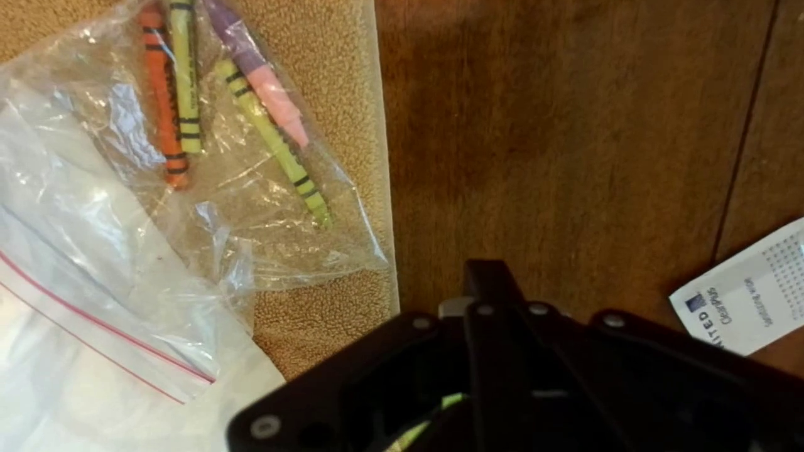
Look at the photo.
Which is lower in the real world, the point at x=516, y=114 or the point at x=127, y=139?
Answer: The point at x=516, y=114.
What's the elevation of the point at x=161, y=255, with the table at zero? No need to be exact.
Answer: 3cm.
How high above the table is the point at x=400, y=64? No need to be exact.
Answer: 0cm.
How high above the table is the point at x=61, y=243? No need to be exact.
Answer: 4cm.
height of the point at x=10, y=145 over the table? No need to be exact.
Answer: 4cm.
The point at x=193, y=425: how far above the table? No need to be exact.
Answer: 3cm.
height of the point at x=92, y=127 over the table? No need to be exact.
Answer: 3cm.
